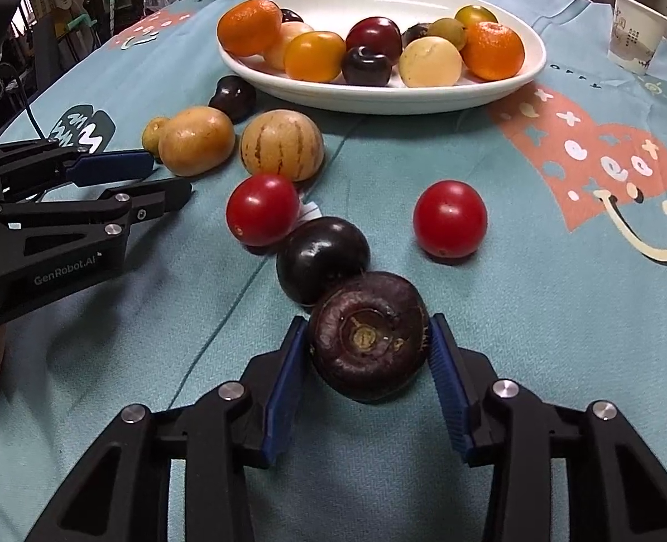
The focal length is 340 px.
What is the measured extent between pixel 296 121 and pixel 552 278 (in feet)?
0.445

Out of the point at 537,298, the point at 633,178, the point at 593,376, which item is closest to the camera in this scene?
the point at 593,376

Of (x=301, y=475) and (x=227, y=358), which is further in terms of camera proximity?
(x=227, y=358)

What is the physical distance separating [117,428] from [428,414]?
96 mm

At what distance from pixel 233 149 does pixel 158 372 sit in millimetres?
132

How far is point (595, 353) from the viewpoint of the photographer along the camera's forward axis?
10.7cm

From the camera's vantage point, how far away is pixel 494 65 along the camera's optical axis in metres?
0.178

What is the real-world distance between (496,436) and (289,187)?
0.391ft

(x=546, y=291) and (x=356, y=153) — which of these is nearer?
(x=546, y=291)

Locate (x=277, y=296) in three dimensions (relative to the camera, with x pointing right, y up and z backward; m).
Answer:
(-0.023, -0.011, -0.140)

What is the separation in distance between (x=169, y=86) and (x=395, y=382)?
0.295 metres

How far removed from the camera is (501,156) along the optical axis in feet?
0.546

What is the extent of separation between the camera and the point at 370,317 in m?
0.109

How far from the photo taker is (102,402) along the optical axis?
11.7 cm

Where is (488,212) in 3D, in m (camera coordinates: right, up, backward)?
(0.073, 0.027, -0.148)

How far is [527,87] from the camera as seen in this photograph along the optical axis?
7.92 inches

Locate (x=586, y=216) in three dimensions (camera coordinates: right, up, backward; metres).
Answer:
(0.129, 0.025, -0.140)

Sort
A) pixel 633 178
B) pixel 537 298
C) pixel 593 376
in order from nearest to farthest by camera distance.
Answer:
1. pixel 593 376
2. pixel 537 298
3. pixel 633 178

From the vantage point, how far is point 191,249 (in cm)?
15.7

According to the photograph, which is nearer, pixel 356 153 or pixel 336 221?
pixel 336 221

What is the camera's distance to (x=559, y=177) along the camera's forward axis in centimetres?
15.4

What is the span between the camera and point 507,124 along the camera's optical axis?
180 millimetres

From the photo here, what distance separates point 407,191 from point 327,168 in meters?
0.044
